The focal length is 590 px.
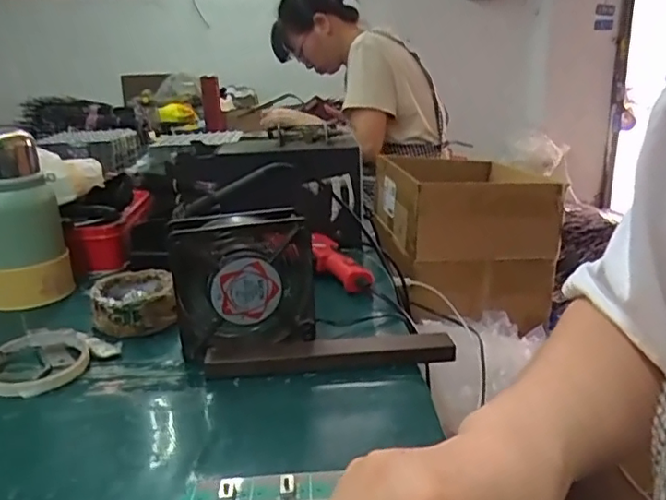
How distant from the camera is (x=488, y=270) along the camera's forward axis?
1.039 meters

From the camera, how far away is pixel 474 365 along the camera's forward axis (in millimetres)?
837

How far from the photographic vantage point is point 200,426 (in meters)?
0.417

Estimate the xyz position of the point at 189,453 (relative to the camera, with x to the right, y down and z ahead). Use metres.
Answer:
(-0.096, 0.136, 0.393)

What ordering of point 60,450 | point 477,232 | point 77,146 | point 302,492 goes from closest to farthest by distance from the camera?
point 302,492 → point 60,450 → point 477,232 → point 77,146

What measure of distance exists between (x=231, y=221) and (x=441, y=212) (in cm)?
55.2

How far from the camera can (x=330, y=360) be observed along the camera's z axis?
48.6cm

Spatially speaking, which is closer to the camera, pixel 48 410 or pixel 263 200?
pixel 48 410

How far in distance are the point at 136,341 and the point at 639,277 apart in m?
0.427

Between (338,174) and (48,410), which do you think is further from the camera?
(338,174)

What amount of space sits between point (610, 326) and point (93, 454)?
34.1 cm

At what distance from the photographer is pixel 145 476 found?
372 millimetres

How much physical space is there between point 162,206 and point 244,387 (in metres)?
0.655

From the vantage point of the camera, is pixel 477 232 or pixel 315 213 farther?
pixel 477 232

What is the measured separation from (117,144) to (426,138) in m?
0.785

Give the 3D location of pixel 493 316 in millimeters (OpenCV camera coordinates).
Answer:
(266, 110, 970)

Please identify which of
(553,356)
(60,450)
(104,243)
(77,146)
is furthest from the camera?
(77,146)

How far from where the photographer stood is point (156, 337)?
0.556 meters

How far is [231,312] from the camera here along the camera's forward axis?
1.657 ft

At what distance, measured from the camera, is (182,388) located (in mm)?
470

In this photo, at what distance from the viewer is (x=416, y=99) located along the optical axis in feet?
4.955

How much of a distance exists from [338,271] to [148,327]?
0.702 ft

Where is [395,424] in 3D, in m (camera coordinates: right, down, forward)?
(0.044, 0.123, 0.415)
